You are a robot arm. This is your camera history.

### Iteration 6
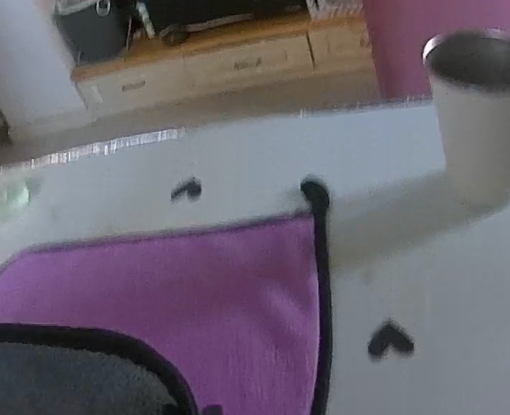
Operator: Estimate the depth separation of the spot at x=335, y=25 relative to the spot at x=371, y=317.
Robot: 154.1 cm
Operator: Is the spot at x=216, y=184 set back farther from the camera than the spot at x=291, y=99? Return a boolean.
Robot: false

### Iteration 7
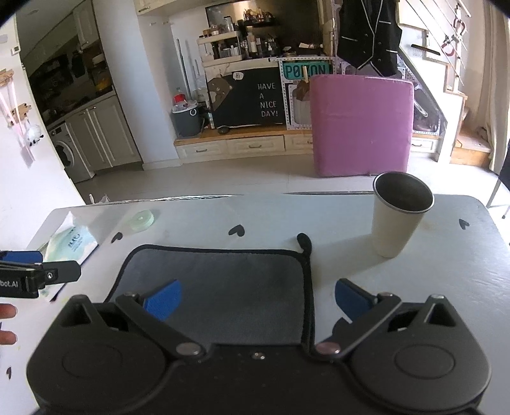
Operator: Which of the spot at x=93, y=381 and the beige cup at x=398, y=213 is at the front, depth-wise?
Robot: the spot at x=93, y=381
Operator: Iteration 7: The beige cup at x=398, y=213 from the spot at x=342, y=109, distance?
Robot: 137.5 cm
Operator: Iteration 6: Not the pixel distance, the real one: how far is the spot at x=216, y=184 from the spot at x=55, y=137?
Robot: 199.4 cm
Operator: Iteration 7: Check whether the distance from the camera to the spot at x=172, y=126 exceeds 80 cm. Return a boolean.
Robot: true
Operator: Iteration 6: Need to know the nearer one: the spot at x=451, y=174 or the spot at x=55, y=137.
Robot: the spot at x=451, y=174
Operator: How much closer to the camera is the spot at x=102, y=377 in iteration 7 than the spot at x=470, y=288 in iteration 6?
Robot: 26.7 cm
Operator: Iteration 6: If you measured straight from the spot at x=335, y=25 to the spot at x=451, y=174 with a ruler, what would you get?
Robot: 162.5 cm
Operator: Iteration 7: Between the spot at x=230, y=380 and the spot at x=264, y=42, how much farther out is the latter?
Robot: 133.8 cm
